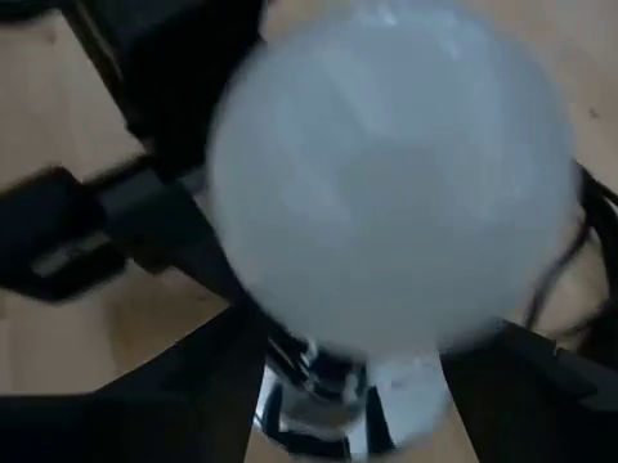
The camera depth at the spot at pixel [37, 344] is 18.9 cm.
The depth of the spot at pixel [362, 201] is 6.2 cm.
The photo places the spot at pixel [63, 73] at a depth of 27.0 cm.
The spot at pixel [210, 432] sits 6.5 cm from the camera.
From where the picture was taken, the spot at pixel [452, 404] is about 18.1 cm away.
In the real scene, the spot at pixel [304, 64] and the spot at pixel [264, 116] are separated by 1.0 cm, point to point.
Looking through the camera, the spot at pixel [304, 64] is about 6.4 cm away.
